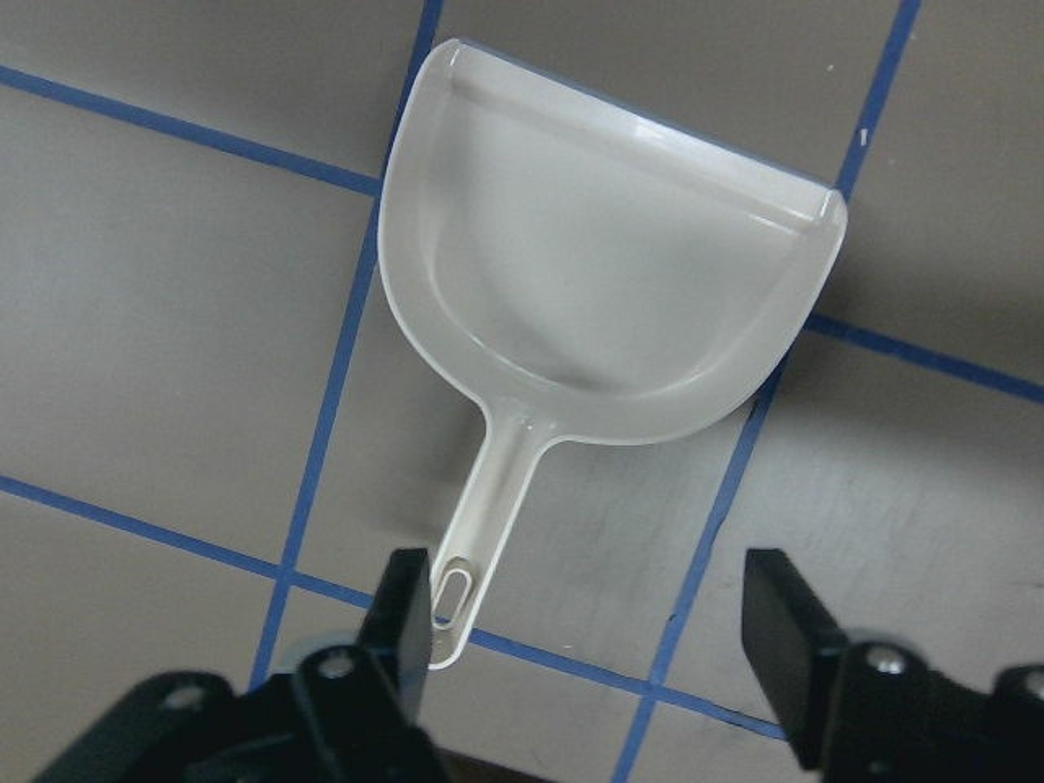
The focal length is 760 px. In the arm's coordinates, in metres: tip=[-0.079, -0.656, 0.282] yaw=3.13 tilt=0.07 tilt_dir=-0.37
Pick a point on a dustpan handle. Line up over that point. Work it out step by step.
Dustpan handle: pixel (516, 441)
Spot straight below the gripper: (598, 369)
Offset right in the image ≈ -0.040 m
Offset up in the image ≈ -0.026 m
Image right, in the arm's axes = (cos(yaw), sin(yaw)) = (cos(3.13), sin(3.13)) = (-1.000, 0.012)
Image up, in the arm's axes = (-sin(yaw), cos(yaw)) = (-0.012, -1.000)
Move = offset right * image right + offset up * image up = -0.040 * (-1.000, 0.012) + (-0.026) * (-0.012, -1.000) = (0.040, 0.026) m
Target = tip + move = (-0.079, -0.656) + (0.040, 0.026) = (-0.039, -0.630) m
Length of the move = sqrt(0.040^2 + 0.026^2) = 0.048 m
Lined up already (within 0.02 m)? 0.048 >= 0.02, so no
